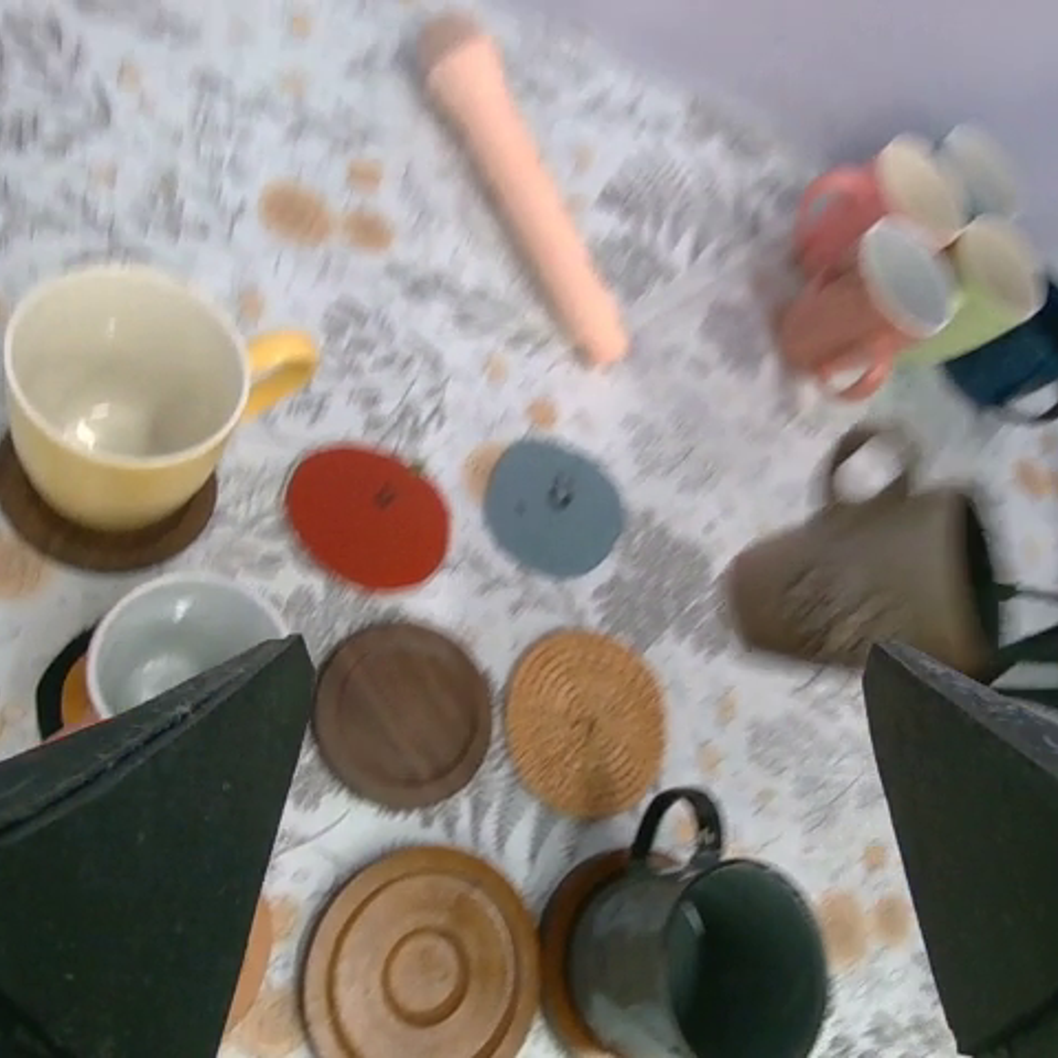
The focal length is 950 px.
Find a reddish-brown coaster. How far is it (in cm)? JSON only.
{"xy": [402, 693], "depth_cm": 45.6}
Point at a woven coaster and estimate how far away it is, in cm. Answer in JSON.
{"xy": [583, 717], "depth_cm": 50.2}
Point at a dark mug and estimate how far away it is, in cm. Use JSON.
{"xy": [726, 990], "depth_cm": 45.2}
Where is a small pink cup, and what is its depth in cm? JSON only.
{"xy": [900, 186], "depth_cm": 65.2}
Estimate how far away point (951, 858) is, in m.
0.112
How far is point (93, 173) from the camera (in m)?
0.468
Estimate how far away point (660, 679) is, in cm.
54.1
